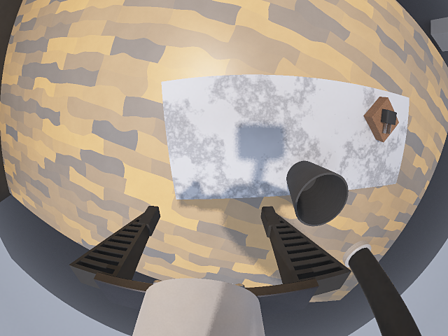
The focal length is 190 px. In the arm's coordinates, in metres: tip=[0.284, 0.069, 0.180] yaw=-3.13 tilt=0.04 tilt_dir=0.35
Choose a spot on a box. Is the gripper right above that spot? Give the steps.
Box: pixel (376, 118)
Where the gripper would land: (218, 157)
Error right in the picture ~ 0.277 m
Error up in the picture ~ 0.088 m
Picture right, in the arm's axes = (cos(yaw), sin(yaw)) = (cos(-3.13), sin(-3.13)) = (-1.000, -0.012)
Picture up, in the arm's axes = (-sin(yaw), cos(yaw)) = (0.012, -1.000)
Move = error right * picture right + error up * picture up = 0.277 * (-1.000, -0.012) + 0.088 * (0.012, -1.000) = (-0.276, -0.091) m
Target = tip + move = (0.284, 0.069) + (-0.276, -0.091) = (0.008, -0.022) m
Length of the move = sqrt((-0.276)**2 + (-0.091)**2) = 0.291 m
Lined up (within 0.02 m)? 0.291 >= 0.02, so no
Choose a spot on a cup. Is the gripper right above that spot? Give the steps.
Cup: pixel (316, 194)
Where the gripper would land: (218, 157)
Error right in the picture ~ 0.170 m
Error up in the picture ~ -0.055 m
Picture right, in the arm's axes = (cos(yaw), sin(yaw)) = (cos(-3.13), sin(-3.13)) = (-1.000, -0.012)
Picture up, in the arm's axes = (-sin(yaw), cos(yaw)) = (0.012, -1.000)
Move = error right * picture right + error up * picture up = 0.170 * (-1.000, -0.012) + (-0.055) * (0.012, -1.000) = (-0.171, 0.053) m
Target = tip + move = (0.284, 0.069) + (-0.171, 0.053) = (0.113, 0.122) m
Length of the move = sqrt((-0.171)**2 + 0.053**2) = 0.179 m
Lined up (within 0.02 m)? 0.179 >= 0.02, so no
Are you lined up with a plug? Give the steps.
Plug: pixel (388, 119)
Where the gripper would land: (218, 157)
Error right in the picture ~ 0.292 m
Error up in the picture ~ 0.092 m
Picture right, in the arm's axes = (cos(yaw), sin(yaw)) = (cos(-3.13), sin(-3.13)) = (-1.000, -0.012)
Picture up, in the arm's axes = (-sin(yaw), cos(yaw)) = (0.012, -1.000)
Move = error right * picture right + error up * picture up = 0.292 * (-1.000, -0.012) + 0.092 * (0.012, -1.000) = (-0.291, -0.096) m
Target = tip + move = (0.284, 0.069) + (-0.291, -0.096) = (-0.007, -0.027) m
Length of the move = sqrt((-0.291)**2 + (-0.096)**2) = 0.306 m
Lined up (within 0.02 m)? 0.306 >= 0.02, so no
